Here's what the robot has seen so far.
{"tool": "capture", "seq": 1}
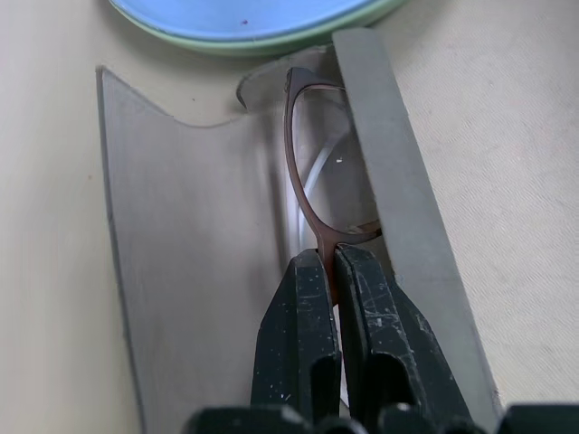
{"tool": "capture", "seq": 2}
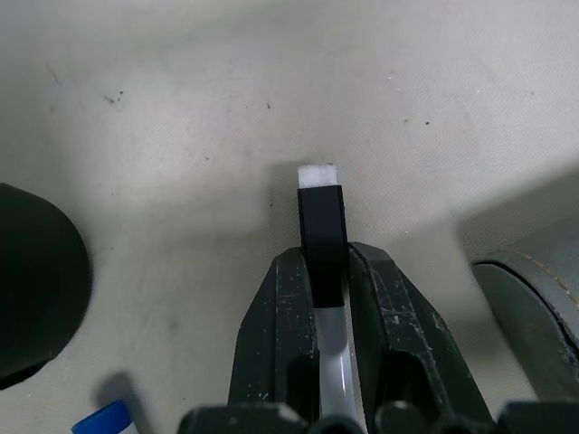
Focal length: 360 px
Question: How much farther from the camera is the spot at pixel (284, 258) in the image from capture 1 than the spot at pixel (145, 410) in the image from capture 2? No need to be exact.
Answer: 3cm

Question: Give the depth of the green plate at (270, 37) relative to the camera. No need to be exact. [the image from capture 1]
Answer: 13cm

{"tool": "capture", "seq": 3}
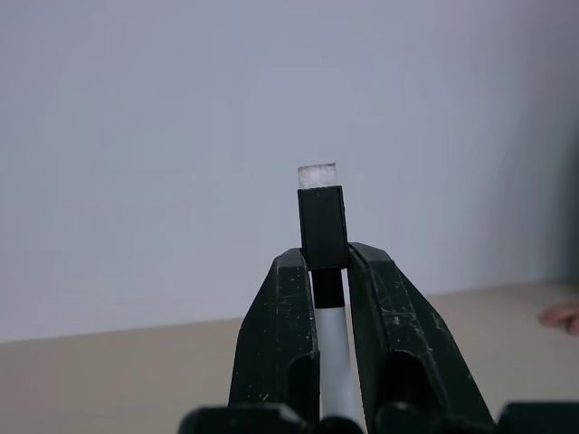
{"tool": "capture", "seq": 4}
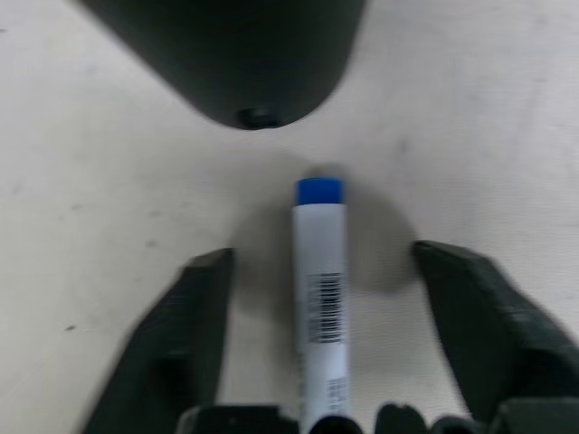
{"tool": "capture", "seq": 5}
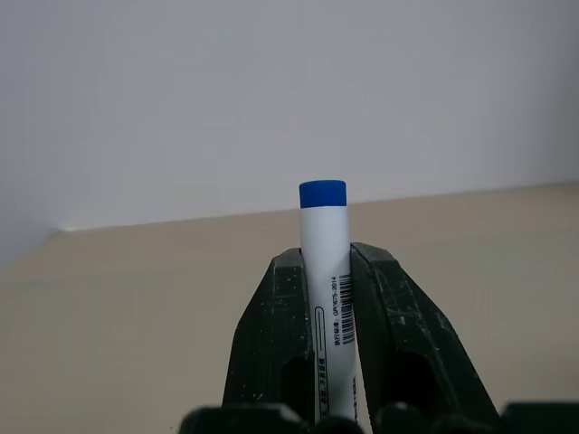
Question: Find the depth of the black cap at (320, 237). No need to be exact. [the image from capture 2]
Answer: 9cm

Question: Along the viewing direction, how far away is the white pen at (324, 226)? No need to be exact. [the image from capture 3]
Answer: 10cm

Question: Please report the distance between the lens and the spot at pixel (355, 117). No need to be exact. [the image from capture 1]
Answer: 11cm

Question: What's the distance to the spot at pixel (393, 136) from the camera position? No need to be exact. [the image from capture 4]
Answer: 11cm

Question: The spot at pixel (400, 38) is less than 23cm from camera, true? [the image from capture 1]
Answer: yep

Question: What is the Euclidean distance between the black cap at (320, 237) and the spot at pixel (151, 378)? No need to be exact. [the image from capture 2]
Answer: 7cm

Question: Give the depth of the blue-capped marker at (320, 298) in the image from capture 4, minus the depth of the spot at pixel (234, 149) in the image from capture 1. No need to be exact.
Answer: -4cm

